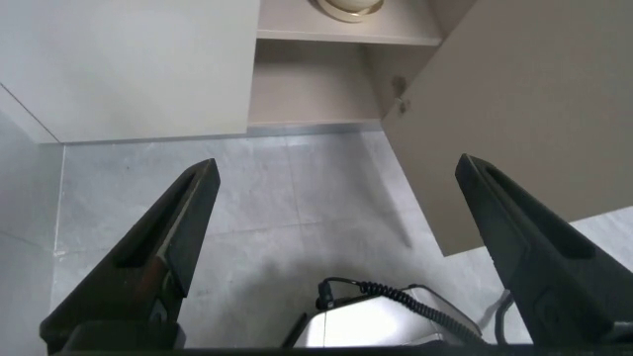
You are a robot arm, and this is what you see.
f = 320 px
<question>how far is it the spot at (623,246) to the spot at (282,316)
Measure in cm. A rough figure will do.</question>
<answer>They're about 119 cm apart.</answer>
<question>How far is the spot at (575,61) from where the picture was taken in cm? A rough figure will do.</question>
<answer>It's about 45 cm away.</answer>
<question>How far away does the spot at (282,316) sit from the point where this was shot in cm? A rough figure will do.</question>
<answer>Approximately 75 cm.</answer>
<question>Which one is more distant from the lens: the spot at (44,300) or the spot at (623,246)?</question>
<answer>The more distant is the spot at (623,246).</answer>
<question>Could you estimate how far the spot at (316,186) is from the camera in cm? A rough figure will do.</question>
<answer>I'd estimate 89 cm.</answer>
